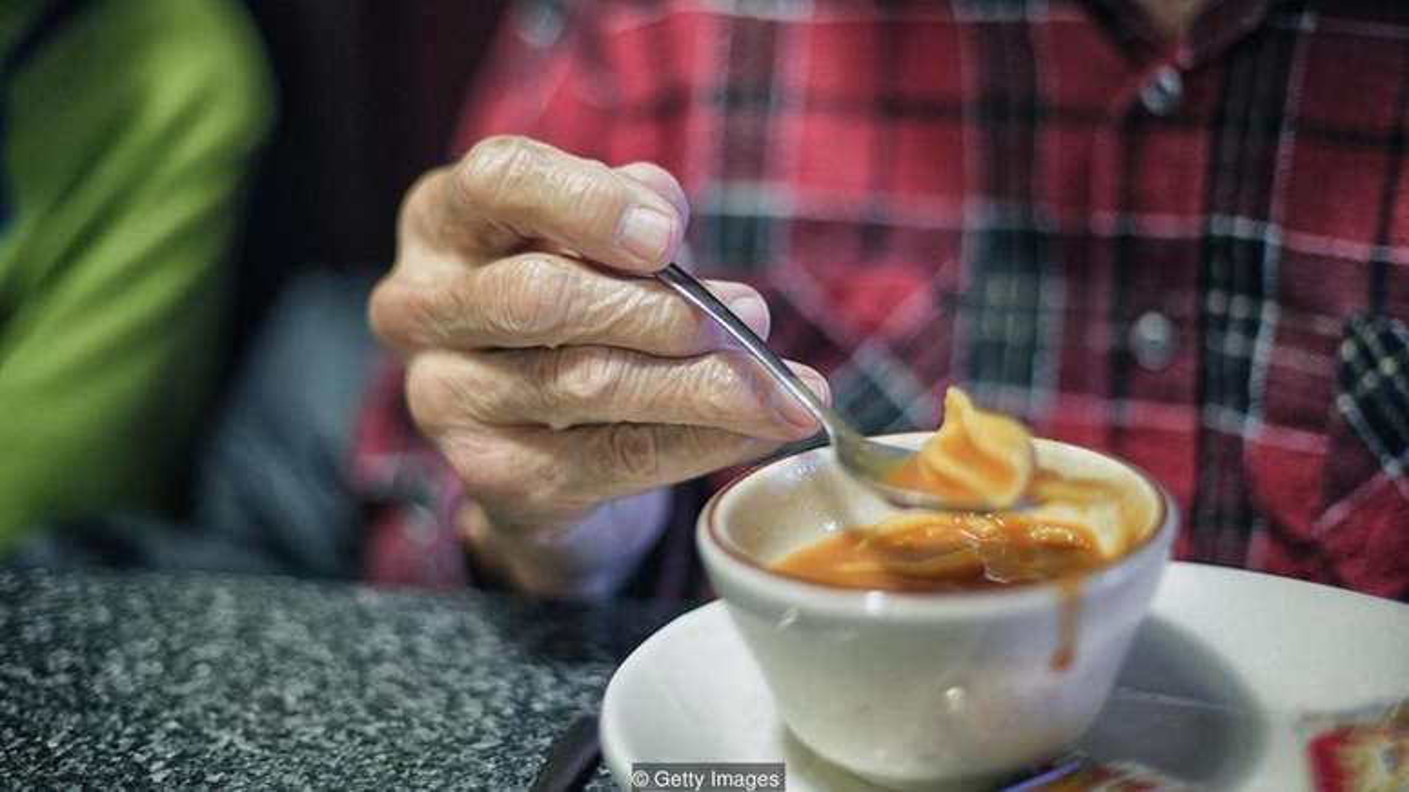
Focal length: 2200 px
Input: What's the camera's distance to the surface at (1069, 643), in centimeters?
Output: Depth: 48.5cm.
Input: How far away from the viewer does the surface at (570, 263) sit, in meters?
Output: Close to 0.586m.
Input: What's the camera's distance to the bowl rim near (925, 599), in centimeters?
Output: Estimated at 47.4cm.
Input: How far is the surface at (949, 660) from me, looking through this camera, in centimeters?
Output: 48.1cm or so.
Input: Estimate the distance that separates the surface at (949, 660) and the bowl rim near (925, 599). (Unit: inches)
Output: It comes to 0.7in.
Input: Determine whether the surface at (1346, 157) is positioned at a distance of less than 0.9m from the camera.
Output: Yes
